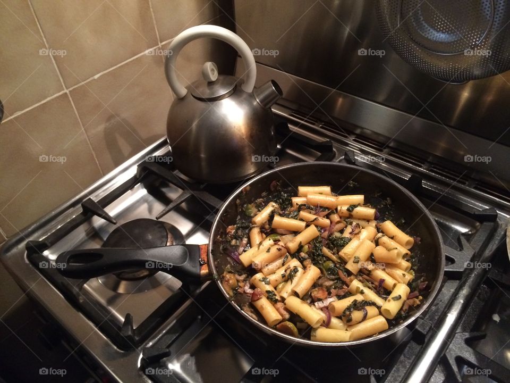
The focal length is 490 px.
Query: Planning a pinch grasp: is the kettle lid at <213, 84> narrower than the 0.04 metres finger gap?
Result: no
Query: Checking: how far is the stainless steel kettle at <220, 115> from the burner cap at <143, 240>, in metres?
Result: around 0.197 metres
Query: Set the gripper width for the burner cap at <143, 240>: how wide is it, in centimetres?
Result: around 9.9 centimetres
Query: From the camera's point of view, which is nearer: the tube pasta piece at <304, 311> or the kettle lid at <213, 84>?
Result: the tube pasta piece
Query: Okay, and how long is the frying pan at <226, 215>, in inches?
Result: around 18.7 inches
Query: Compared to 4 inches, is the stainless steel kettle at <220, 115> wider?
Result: yes
